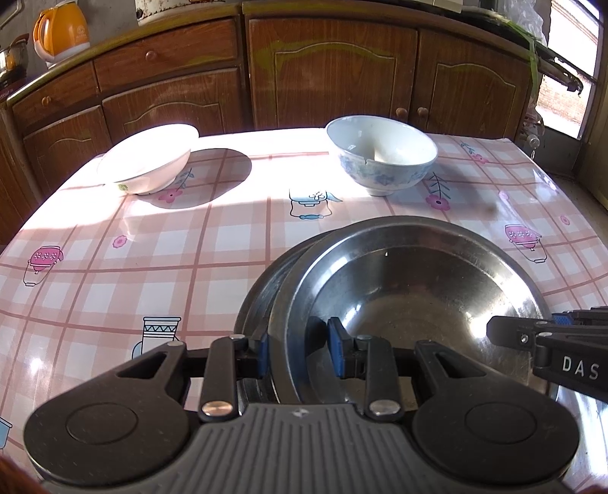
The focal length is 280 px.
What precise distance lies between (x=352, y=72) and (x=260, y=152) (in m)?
0.335

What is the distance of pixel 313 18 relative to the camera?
1.390ft

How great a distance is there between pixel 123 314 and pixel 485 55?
84.7 centimetres

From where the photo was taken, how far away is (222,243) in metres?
0.263

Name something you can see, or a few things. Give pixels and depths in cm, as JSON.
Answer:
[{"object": "tilted white bowl", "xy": [149, 159], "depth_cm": 34.9}, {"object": "blue-flowered bowl", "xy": [381, 154], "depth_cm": 34.0}]

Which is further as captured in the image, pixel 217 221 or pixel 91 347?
pixel 217 221

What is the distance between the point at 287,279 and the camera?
5.81 inches

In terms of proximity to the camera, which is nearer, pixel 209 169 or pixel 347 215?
pixel 347 215

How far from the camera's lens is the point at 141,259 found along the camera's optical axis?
25.1cm

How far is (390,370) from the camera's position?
0.254 feet

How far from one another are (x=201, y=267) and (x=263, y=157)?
0.200m

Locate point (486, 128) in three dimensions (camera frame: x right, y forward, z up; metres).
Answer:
(0.506, 0.596, 0.360)

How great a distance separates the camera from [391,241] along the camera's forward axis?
176 millimetres

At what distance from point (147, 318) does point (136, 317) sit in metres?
0.012

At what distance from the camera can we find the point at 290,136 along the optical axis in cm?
41.6

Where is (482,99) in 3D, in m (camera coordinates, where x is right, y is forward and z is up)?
(0.463, 0.536, 0.413)

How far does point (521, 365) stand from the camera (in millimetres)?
121

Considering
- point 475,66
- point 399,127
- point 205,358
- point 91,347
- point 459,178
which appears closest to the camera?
point 205,358
